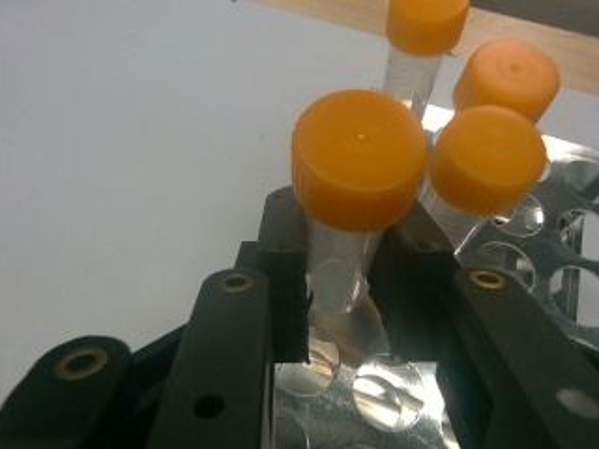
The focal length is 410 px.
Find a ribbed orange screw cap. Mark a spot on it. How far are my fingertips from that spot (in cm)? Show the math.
Where the fingertips would meet: at (340, 248), depth ≈ 11.2 cm
Ribbed orange screw cap: at (485, 163), depth ≈ 7.7 cm
Ahead = object depth - fingertip depth = 7.7 - 11.2 = -3.5 cm
Right of the fingertips ≈ 2.5 cm
Down from the fingertips ≈ -1.8 cm
Distance = √(ahead² + right² + down²) = √((-3.5)² + 2.5² + (-1.8)²) = 4.7 cm
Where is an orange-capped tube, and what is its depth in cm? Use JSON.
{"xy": [425, 23], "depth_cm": 10.3}
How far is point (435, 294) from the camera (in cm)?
7.6
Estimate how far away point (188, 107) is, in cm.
25.7
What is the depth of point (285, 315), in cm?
7.8
